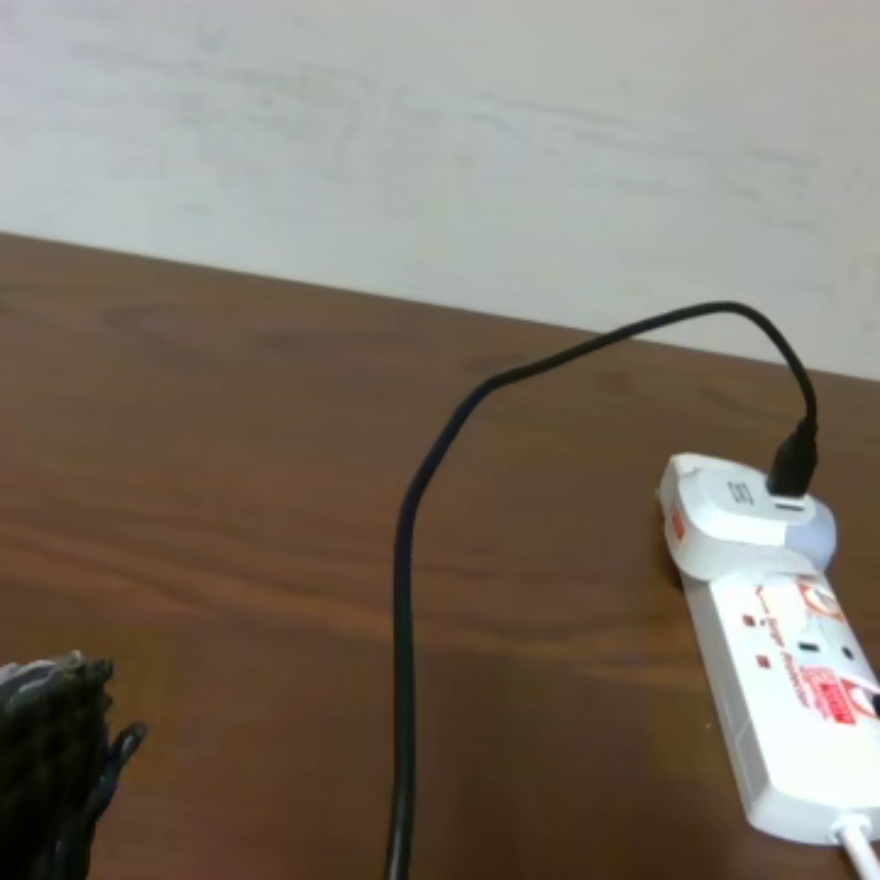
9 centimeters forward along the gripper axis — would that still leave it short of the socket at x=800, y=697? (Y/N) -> Y.
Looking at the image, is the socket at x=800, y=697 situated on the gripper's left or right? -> right
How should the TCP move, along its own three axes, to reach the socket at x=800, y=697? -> Right by 11.7 centimeters, down by 13.9 centimeters, forward by 15.6 centimeters.
